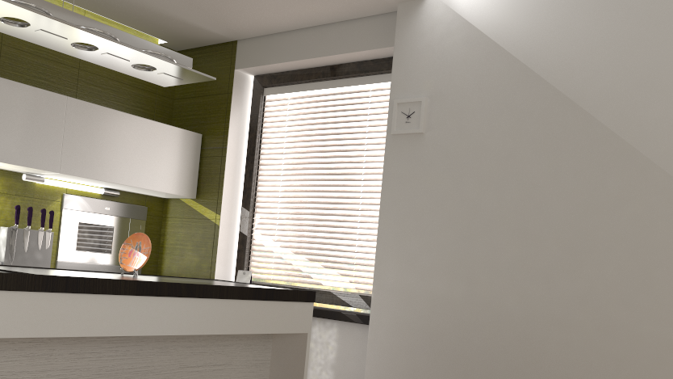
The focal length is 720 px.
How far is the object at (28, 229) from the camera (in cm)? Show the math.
Endpoints: (30, 207), (25, 252)
Physical span: about 25.5 cm
Span in the image = sqrt((30 - 25)^2 + (252 - 207)^2) = 45 px
Distance from the camera = focal length * physical span / span in the image = 720 * 25.5 / 45 = 408.0 cm
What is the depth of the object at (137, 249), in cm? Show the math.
Endpoints: (135, 232), (135, 271)
Physical span: about 17.1 cm
Span in the image = 271 - 232 = 39 px
Distance from the camera = focal length * physical span / span in the image = 720 * 17.1 / 39 = 315.7 cm
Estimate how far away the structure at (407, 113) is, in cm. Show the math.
Endpoints: (409, 99), (409, 133)
Physical span: about 17.5 cm
Span in the image = 133 - 99 = 34 px
Distance from the camera = focal length * physical span / span in the image = 720 * 17.5 / 34 = 370.6 cm
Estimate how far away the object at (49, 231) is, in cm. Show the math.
Endpoints: (52, 210), (47, 248)
Physical span: about 22.5 cm
Span in the image = sqrt((52 - 47)^2 + (248 - 210)^2) = 38 px
Distance from the camera = focal length * physical span / span in the image = 720 * 22.5 / 38 = 426.3 cm
